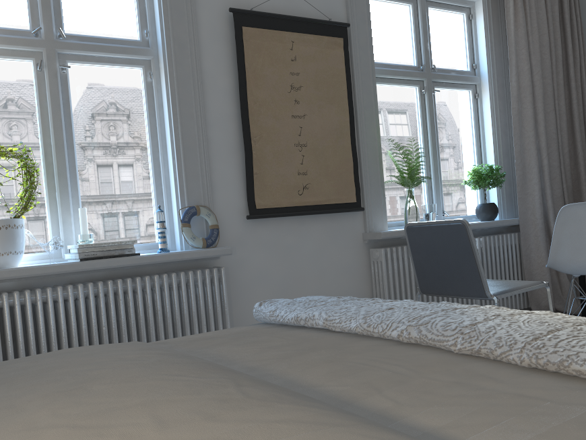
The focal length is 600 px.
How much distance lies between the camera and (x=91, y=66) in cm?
303

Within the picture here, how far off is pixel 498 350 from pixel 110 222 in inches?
94.8

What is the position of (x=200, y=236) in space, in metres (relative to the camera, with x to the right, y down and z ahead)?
(-0.48, 0.08, 3.11)

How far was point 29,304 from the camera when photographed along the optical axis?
8.44ft

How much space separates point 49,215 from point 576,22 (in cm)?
392

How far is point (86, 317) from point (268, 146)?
1.30 meters

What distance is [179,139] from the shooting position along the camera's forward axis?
309 cm

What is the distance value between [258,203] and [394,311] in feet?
6.64

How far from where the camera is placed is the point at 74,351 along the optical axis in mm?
1241

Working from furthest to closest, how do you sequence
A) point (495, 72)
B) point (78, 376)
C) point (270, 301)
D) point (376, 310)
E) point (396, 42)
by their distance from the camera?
point (495, 72) → point (396, 42) → point (270, 301) → point (376, 310) → point (78, 376)

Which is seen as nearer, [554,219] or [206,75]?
[206,75]

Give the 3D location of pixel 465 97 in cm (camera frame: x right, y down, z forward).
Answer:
(126, -89, 436)

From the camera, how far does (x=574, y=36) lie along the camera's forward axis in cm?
447

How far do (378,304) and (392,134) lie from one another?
2.66 meters

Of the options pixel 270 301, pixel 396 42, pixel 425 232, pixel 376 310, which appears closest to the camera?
pixel 376 310

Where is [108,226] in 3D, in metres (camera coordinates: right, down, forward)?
(-0.92, 0.03, 3.03)

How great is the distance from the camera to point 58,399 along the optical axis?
80 centimetres

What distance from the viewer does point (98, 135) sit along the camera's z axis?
3028 millimetres

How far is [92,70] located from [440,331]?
2.49 meters

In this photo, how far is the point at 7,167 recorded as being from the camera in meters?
2.81

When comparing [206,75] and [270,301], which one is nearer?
[270,301]

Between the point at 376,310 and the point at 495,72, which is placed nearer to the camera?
the point at 376,310

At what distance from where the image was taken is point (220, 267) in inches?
120
